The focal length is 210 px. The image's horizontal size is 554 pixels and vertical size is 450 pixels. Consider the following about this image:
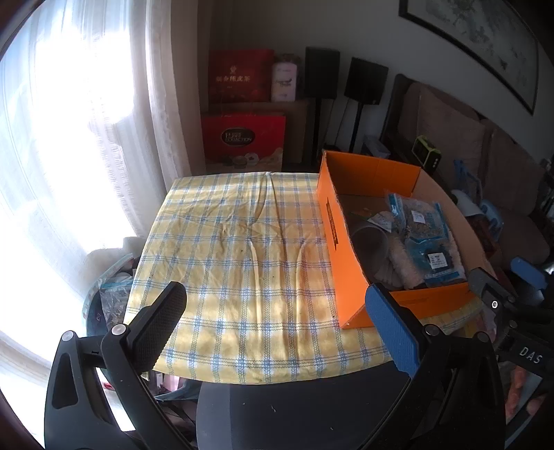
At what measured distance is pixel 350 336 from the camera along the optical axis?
22.5 centimetres

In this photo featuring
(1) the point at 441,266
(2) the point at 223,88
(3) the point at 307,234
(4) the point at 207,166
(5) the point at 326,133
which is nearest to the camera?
(1) the point at 441,266

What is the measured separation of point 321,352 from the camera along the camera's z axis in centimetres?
21.2

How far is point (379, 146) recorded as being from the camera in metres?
0.978

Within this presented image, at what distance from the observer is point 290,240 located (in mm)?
341

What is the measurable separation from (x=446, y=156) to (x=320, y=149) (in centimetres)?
69.0

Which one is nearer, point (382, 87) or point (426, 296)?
point (426, 296)

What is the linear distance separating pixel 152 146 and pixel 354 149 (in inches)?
42.65

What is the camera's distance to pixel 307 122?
995 millimetres

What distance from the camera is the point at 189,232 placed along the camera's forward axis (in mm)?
342

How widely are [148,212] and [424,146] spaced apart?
94.0cm

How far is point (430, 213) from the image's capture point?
32.1 centimetres

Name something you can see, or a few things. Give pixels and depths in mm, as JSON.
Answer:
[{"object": "yellow checked tablecloth", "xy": [239, 256], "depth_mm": 311}]

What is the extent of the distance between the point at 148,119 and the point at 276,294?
0.482 metres

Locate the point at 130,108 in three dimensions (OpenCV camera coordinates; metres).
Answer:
(-0.309, -0.246, 0.331)

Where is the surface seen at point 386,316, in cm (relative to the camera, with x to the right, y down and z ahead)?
(4.9, 4.1, 7.9)

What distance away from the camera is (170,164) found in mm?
458

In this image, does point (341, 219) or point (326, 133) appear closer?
point (341, 219)
